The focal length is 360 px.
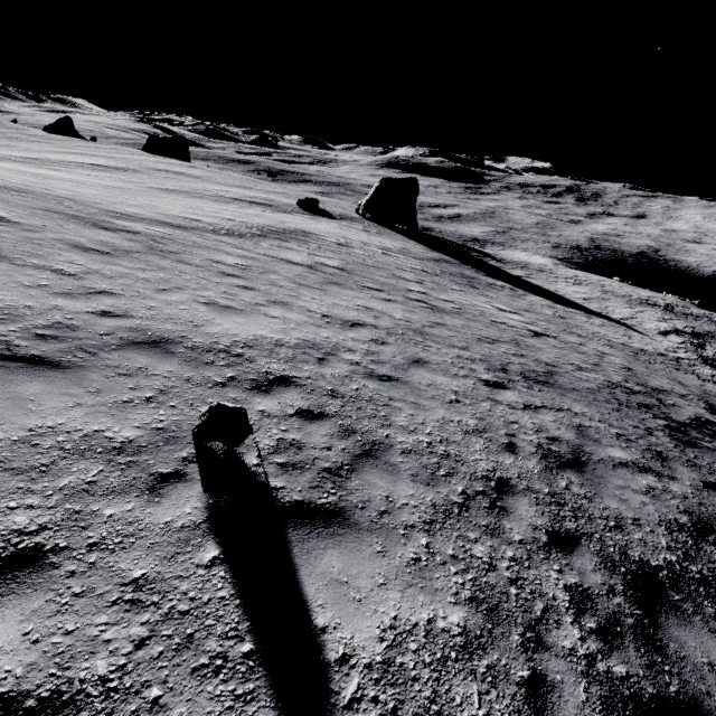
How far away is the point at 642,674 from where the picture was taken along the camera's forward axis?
3793 millimetres

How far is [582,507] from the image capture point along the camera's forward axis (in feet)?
19.7

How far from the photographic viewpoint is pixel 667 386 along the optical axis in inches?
604

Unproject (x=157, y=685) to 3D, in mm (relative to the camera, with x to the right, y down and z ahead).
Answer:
(-1388, 2262, 2475)

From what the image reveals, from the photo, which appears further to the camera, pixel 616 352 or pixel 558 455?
pixel 616 352

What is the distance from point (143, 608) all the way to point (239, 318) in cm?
619

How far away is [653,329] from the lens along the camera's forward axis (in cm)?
2808

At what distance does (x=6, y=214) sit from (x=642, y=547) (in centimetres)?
1601

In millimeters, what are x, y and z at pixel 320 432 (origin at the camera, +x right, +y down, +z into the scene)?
(-583, 1158, 5570)

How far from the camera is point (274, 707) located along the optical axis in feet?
8.45

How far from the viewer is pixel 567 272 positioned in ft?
146

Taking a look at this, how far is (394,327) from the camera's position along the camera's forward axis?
11039 mm

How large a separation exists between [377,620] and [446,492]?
7.51 feet

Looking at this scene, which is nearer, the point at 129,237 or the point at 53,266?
the point at 53,266

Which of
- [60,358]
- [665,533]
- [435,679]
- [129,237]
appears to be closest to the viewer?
[435,679]

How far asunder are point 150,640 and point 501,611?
11.2ft

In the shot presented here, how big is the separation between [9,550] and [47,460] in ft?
3.24

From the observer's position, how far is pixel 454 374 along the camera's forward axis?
922 centimetres

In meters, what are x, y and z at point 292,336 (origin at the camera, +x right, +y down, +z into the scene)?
(-1.50, -0.50, 8.20)

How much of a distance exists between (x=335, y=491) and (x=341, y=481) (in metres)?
0.23

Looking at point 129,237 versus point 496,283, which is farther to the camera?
point 496,283

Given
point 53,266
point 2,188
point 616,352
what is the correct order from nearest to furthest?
point 53,266, point 2,188, point 616,352

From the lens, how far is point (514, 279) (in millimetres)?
33906
